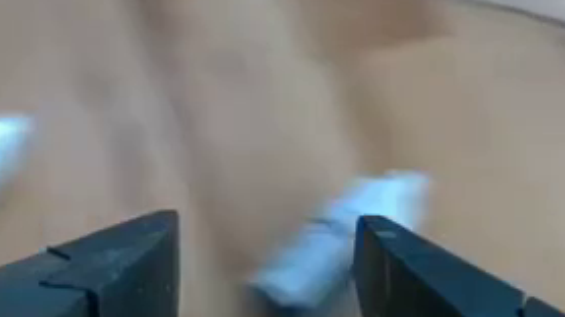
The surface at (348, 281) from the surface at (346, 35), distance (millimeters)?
Approximately 77 millimeters.

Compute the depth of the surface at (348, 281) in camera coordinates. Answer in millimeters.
Around 146 millimeters.

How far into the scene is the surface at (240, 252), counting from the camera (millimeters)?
I'd estimate 158 millimeters.

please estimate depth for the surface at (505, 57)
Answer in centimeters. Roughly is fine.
It's roughly 20 centimeters from the lens.

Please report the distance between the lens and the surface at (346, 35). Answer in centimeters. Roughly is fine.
Looks like 19 centimeters.

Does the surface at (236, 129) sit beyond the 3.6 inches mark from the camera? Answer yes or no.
yes

